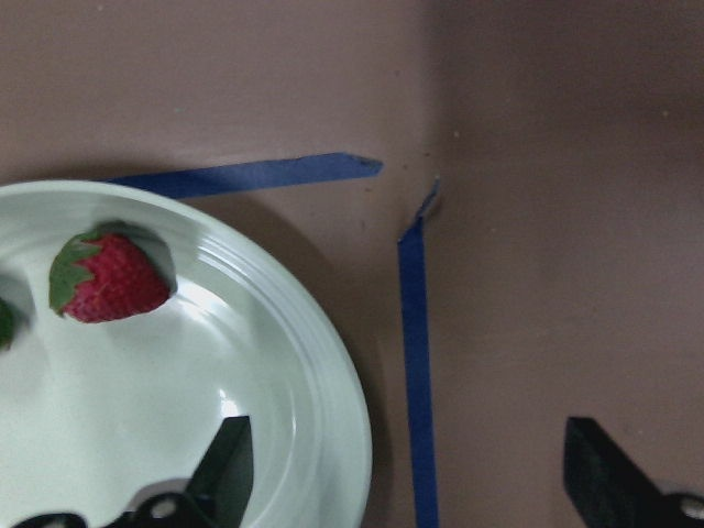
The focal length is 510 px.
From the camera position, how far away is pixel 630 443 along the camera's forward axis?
0.215 m

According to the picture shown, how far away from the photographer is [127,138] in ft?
0.591

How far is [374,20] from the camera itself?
6.89 inches

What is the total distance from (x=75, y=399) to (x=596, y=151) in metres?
0.219

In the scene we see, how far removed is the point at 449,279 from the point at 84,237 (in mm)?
130

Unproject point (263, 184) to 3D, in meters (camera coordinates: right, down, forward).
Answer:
(-0.033, -0.030, 0.185)

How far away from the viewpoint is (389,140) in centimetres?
18.4

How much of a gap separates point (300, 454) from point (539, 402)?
0.326 ft

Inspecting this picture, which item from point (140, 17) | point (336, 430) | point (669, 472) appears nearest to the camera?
point (140, 17)

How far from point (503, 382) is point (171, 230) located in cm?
14.1

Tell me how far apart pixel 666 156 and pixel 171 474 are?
22.9 cm

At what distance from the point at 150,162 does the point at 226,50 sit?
4.8 cm

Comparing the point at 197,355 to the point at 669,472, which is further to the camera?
the point at 669,472

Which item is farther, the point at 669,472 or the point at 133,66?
the point at 669,472

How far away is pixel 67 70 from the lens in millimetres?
174

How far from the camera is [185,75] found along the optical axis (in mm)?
176

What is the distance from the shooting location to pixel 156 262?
0.603ft

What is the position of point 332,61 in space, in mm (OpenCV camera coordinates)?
(-8, -71, 177)

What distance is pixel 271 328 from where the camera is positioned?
190 millimetres

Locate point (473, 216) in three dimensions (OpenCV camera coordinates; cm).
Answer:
(4.4, -1.9, 19.1)

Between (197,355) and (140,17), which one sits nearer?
(140,17)

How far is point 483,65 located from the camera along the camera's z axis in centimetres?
18.0

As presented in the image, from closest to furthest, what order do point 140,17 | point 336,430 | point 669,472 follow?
point 140,17, point 336,430, point 669,472
